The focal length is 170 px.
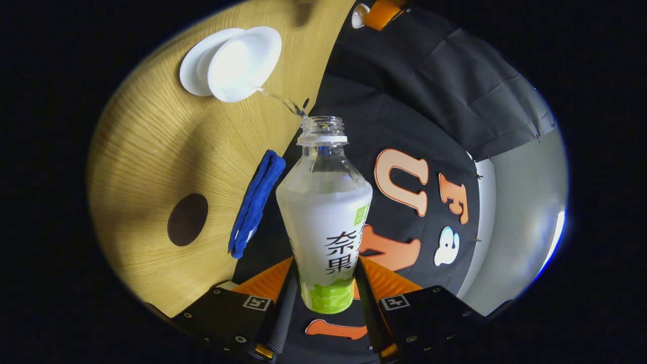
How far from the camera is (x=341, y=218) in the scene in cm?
7.6

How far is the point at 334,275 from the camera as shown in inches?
3.74

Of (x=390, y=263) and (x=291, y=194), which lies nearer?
(x=291, y=194)

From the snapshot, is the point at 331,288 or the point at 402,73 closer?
the point at 331,288

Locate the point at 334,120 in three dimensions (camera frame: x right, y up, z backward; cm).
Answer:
(0.5, 3.9, -7.8)

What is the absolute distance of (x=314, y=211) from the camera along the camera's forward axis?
73 millimetres

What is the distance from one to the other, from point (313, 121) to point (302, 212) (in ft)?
0.174

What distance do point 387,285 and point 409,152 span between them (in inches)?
28.11

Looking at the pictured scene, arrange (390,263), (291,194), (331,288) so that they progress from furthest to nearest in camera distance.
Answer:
(390,263)
(331,288)
(291,194)

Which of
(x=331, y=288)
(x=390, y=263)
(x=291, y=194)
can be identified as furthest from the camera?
(x=390, y=263)

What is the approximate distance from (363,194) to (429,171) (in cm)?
77.0

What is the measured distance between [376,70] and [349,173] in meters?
0.847

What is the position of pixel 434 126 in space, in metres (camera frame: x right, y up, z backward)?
(0.595, 0.369, -0.674)

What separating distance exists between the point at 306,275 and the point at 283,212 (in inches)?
2.35

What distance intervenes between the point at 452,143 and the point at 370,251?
0.809 meters

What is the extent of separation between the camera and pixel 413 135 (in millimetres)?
654

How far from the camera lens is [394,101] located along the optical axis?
65.1cm

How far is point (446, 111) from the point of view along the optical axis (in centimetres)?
63.5

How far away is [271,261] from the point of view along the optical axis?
1.603ft

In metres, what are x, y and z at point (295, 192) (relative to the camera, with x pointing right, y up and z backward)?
(-0.014, -0.003, -0.078)

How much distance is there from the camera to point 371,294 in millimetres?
72

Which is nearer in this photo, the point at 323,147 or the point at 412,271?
the point at 323,147

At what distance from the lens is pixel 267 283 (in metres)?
0.084
